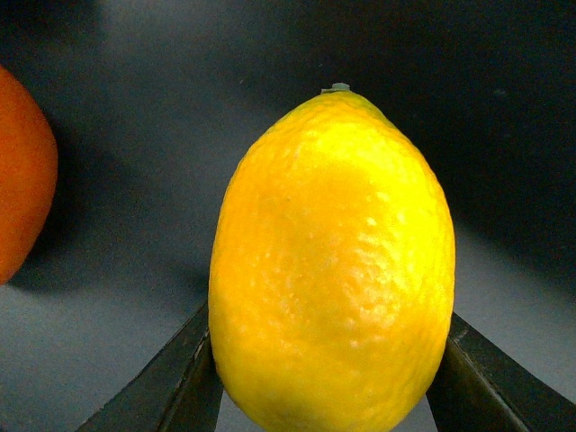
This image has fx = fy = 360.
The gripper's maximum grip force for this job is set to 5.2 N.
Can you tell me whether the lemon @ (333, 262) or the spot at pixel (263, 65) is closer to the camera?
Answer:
lemon @ (333, 262)
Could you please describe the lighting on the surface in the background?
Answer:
Dim, with darker shadowed areas
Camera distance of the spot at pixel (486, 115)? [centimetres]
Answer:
14.5
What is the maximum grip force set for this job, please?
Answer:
5.2 N
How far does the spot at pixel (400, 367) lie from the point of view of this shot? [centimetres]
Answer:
6.4
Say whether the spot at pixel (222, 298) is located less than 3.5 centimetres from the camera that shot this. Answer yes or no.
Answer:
No
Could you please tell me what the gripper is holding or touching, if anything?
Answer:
It appears to be holding a smooth, rounded yellow object that looks like a fruit.
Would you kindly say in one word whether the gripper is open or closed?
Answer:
Open
